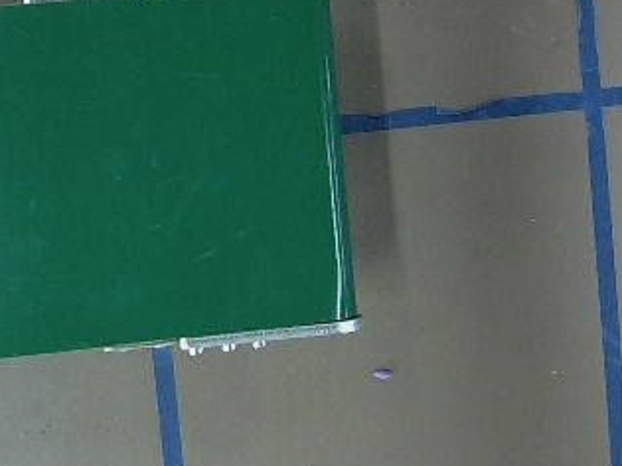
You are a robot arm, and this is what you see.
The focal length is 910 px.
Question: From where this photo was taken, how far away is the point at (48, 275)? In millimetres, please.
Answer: 382 mm

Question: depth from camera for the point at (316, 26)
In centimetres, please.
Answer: 39.1 cm

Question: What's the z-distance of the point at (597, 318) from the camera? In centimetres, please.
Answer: 50.0 cm

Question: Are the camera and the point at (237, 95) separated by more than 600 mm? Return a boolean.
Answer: false

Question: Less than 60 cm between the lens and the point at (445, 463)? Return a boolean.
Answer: true

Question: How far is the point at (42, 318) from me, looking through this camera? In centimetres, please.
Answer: 38.2 cm

